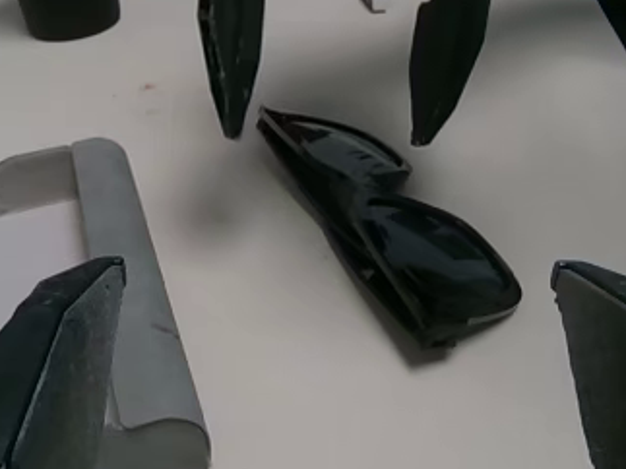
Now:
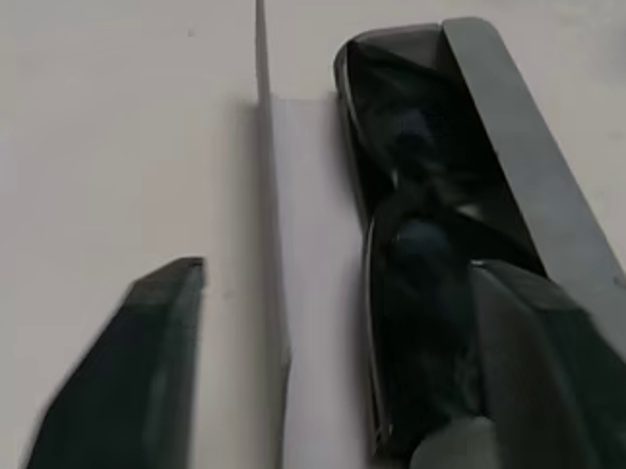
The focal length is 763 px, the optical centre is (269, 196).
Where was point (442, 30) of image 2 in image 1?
[71, 150]
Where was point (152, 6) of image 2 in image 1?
out of view
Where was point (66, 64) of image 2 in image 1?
out of view
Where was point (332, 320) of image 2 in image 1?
out of view
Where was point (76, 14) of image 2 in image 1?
out of view
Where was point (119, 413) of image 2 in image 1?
on the gripper
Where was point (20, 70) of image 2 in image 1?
out of view
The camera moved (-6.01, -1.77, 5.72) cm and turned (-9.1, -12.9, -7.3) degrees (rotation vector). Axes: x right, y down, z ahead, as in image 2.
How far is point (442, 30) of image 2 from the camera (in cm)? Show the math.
Match in image 1: (71, 150)
Lens distortion: small
Corrected for the turn = (71, 150) rotated by (9.1, 12.9, 7.3) degrees = (259, 15)
Shift in x = 259 - 442 = -183 px
Pixels from centre = 259 - 269 = -10 px
Depth = (focal length · move right - pixels from centre · move ahead) / shift = (763 · (-6.01) - (-10) · 5.72) / (-183) = (-4585.63 - (-57.2)) / (-183) = -4528.43 / (-183) = 24.7 cm
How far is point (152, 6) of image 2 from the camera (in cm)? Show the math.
Match in image 1: out of view, so can't triangulate
Estimated depth ≈ 34.2 cm
